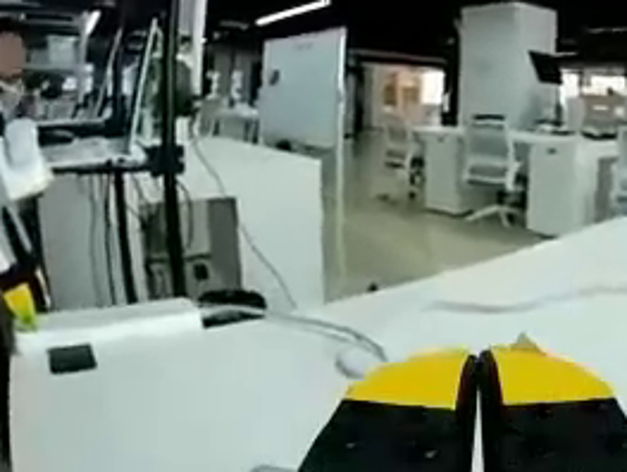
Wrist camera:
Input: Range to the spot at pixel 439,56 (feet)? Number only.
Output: 15.1
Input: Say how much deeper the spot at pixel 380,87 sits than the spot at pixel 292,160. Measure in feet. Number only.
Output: 8.9
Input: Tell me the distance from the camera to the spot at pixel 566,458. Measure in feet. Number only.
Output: 0.2
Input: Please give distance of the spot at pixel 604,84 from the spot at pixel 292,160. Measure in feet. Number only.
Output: 12.1
